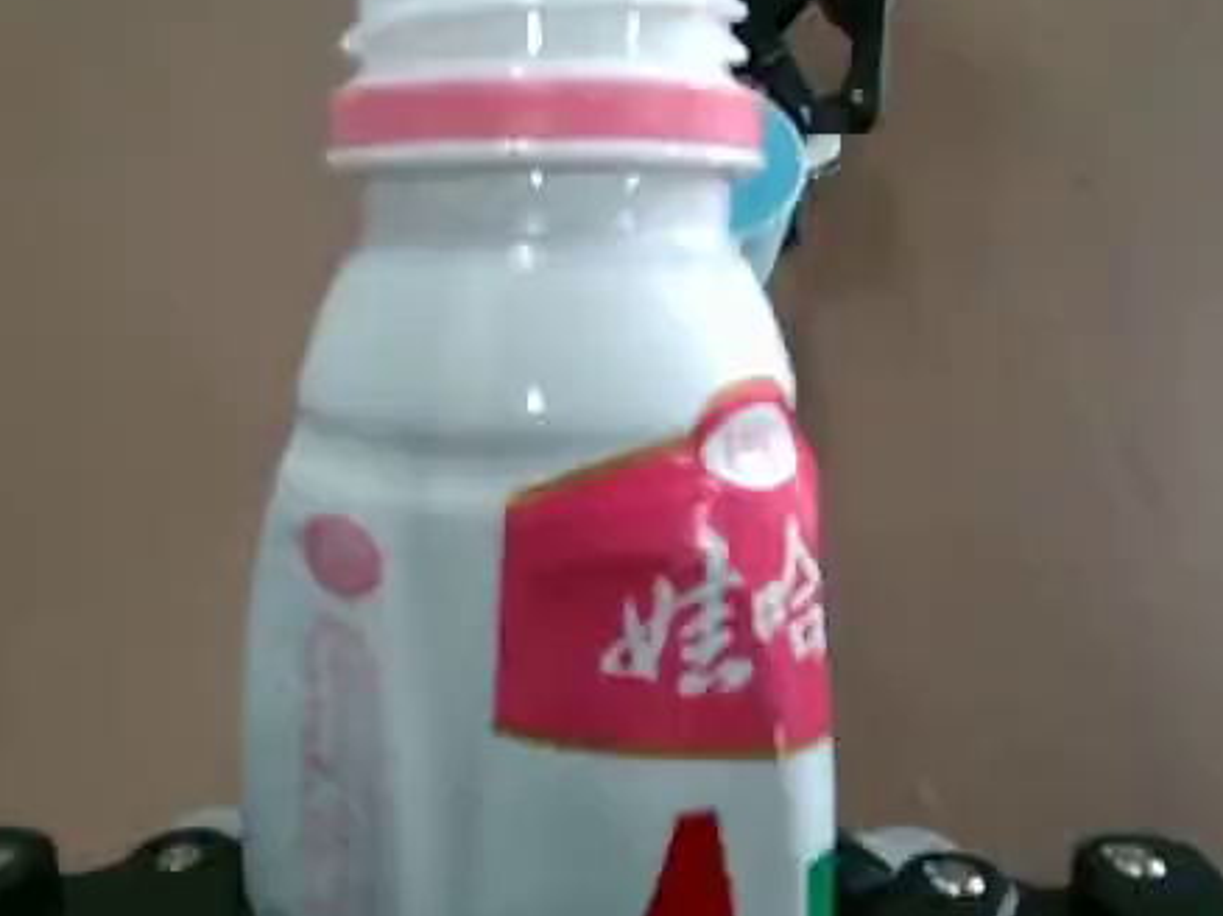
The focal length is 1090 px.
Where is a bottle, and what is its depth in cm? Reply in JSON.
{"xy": [397, 607], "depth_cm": 8.5}
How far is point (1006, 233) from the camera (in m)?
0.451
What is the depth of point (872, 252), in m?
0.443
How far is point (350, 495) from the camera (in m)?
0.087
